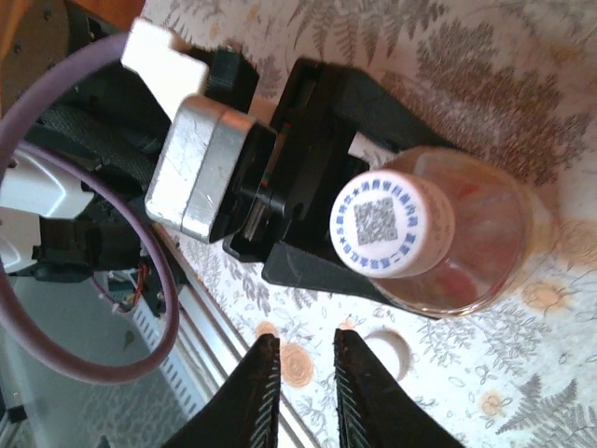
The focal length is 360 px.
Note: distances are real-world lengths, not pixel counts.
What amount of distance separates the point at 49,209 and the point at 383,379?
0.788 feet

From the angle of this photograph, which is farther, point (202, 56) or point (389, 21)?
point (389, 21)

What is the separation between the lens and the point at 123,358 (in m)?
0.493

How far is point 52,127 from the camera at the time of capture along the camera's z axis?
150 mm

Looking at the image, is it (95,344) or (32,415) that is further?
(32,415)

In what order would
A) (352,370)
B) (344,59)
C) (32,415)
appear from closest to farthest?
1. (352,370)
2. (344,59)
3. (32,415)

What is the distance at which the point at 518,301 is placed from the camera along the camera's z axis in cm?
23.7

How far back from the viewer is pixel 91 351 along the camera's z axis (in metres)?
0.545

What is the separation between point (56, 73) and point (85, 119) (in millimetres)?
35

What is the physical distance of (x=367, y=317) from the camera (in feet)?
0.975

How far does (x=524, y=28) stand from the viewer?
242mm

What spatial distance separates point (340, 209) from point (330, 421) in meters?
0.272

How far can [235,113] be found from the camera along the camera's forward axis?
10.4 cm

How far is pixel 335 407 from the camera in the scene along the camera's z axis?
31.0 centimetres

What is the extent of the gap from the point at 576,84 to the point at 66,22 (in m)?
0.278

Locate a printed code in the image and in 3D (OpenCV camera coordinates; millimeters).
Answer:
[392, 223], at (24, -1, 93)

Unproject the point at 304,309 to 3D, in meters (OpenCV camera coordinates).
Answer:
(0.004, 0.075, 0.333)

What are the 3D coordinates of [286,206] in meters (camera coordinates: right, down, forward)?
(-0.006, -0.009, 0.160)
